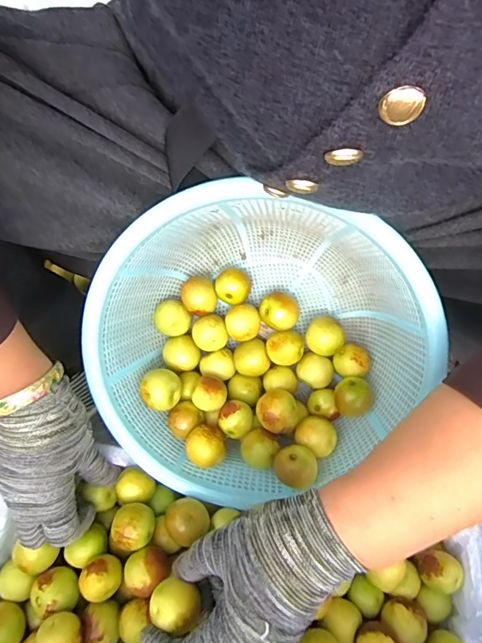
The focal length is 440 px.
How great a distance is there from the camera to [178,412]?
394 mm

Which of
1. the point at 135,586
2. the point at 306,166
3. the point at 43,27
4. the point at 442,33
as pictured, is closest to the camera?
the point at 442,33

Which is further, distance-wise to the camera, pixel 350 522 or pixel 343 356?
pixel 343 356

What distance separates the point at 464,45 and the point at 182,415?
0.33 metres

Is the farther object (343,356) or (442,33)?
(343,356)

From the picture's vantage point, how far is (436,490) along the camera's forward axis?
237mm

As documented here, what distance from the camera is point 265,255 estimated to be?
1.336 feet

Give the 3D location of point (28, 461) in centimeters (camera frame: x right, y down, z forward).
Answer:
(-15.2, 10.0, 31.6)

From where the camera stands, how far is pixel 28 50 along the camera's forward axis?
0.953 ft

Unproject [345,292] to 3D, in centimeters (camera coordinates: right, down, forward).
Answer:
(9.6, -2.6, 40.5)

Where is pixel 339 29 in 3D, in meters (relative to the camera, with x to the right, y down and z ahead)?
(0.035, -0.104, 0.157)

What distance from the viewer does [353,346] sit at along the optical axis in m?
0.40

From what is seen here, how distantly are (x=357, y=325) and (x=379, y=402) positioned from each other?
7.5 centimetres

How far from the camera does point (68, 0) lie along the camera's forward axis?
74.5 centimetres

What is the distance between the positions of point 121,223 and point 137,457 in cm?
19.8

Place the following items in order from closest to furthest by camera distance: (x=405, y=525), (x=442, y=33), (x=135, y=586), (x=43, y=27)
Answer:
1. (x=442, y=33)
2. (x=405, y=525)
3. (x=43, y=27)
4. (x=135, y=586)

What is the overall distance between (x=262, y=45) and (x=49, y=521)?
0.33m

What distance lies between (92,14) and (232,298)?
0.779 feet

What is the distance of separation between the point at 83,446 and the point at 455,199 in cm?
31.5

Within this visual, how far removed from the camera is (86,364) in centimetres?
35.9

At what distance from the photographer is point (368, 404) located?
1.259ft

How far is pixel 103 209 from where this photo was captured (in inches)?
13.72

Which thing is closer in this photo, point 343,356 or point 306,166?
point 306,166
